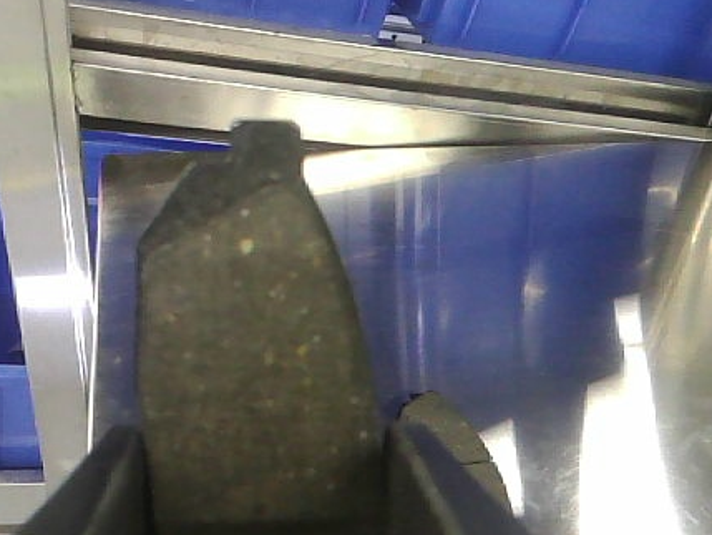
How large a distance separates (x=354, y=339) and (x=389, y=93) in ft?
1.881

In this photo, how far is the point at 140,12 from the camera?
23.73 inches

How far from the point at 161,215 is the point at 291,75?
0.569 m

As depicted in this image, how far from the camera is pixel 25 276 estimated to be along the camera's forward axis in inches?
24.96

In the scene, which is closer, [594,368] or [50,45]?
[594,368]

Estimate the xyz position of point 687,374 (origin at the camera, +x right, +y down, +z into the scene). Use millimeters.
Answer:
(183, 60, 480)

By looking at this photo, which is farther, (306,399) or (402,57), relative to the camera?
(402,57)

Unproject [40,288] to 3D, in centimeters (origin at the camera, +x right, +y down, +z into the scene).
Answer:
(-25.8, 1.7, 64.7)

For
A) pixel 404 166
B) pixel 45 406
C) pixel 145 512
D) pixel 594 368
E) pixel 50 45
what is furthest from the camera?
pixel 45 406

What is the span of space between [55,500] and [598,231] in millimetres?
547

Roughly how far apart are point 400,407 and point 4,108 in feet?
1.151

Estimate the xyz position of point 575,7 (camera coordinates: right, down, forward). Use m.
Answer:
(0.190, -0.227, 0.748)

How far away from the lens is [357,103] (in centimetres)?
64.5

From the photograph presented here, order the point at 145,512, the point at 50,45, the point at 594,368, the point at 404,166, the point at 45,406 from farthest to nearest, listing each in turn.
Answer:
the point at 45,406
the point at 404,166
the point at 50,45
the point at 594,368
the point at 145,512

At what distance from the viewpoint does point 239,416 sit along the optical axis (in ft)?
0.353

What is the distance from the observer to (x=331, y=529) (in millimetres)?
111

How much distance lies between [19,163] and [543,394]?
39.7 cm

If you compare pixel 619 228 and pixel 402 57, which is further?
pixel 402 57

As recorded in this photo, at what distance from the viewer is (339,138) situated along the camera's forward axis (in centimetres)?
65.7

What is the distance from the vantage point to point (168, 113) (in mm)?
606

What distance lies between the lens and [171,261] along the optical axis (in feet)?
0.350

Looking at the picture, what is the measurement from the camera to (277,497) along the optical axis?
0.109 meters

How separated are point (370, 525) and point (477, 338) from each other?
376mm
